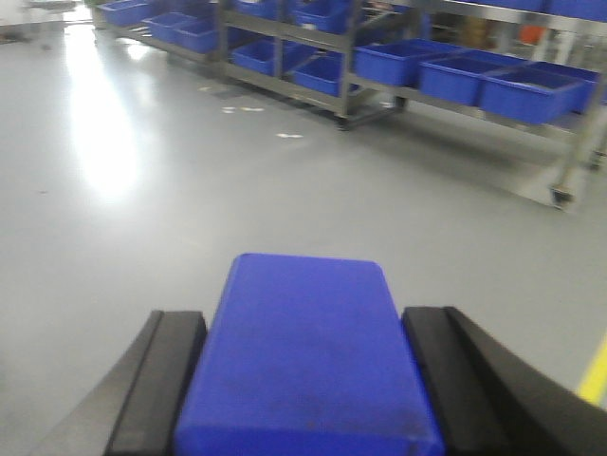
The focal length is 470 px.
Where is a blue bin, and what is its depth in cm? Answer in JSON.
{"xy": [527, 95], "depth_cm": 223.2}
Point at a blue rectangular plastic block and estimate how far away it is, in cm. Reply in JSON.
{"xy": [306, 372], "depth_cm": 8.8}
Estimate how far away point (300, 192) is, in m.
2.369
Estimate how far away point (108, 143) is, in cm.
279.7
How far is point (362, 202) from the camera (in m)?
2.301
